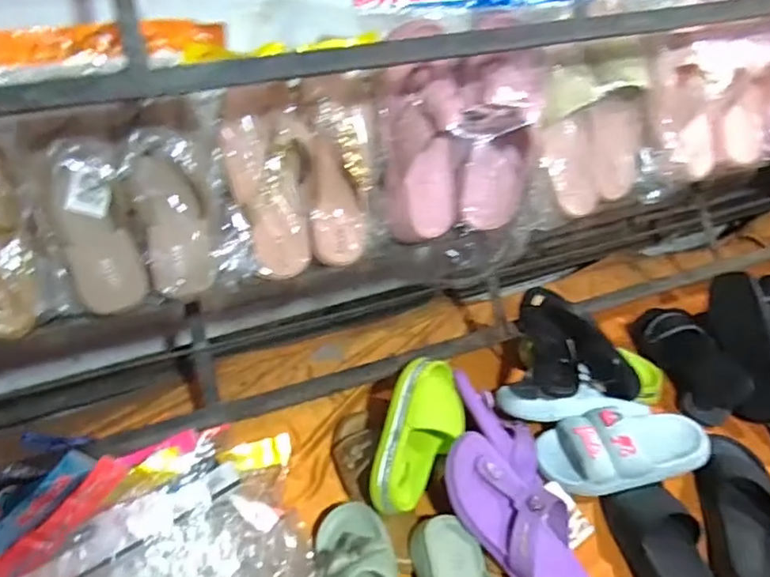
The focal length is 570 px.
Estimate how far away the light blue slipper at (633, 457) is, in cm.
84.0
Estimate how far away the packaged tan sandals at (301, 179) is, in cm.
65.1
